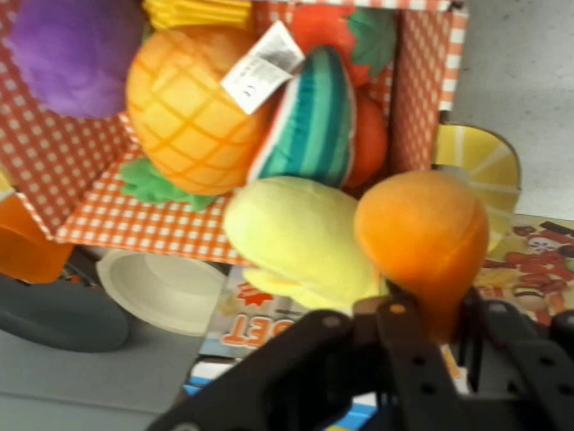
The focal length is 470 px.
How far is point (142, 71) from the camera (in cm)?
23.2
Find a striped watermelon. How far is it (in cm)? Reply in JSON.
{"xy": [314, 121], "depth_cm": 22.5}
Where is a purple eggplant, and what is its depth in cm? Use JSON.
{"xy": [78, 54], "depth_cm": 24.0}
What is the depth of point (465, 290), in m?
0.154
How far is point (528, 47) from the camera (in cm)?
27.7
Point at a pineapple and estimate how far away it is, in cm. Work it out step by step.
Pixel: (199, 108)
Opposite edges: (198, 26), (206, 195)
Apparent span = sqrt((206 - 198)^2 + (195 - 26)^2) = 169 px
Physical span ≈ 9.0 cm
Depth = focal length * physical span / apparent span = 470 * 9.0 / 169 = 25.0 cm
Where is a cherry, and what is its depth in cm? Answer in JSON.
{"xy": [325, 29], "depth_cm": 23.0}
